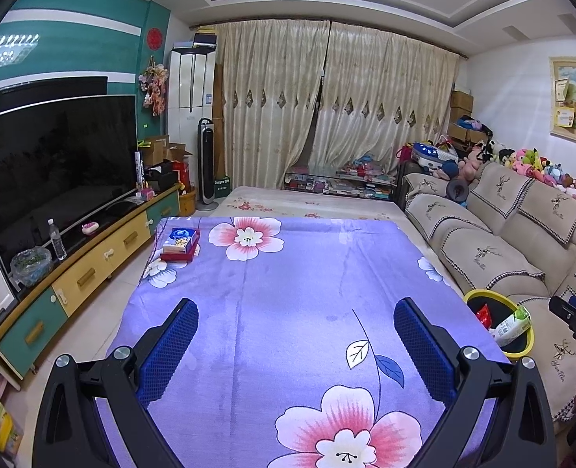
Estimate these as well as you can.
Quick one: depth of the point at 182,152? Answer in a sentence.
Its depth is about 2.12m.
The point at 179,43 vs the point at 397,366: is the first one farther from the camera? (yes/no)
Yes.
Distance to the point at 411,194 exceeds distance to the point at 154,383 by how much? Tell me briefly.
Something like 1.97m.
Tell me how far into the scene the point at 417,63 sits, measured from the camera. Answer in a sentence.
I'd estimate 2.05m.
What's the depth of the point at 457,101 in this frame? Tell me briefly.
2.05m from the camera.
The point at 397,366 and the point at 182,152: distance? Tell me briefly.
roughly 2.41m
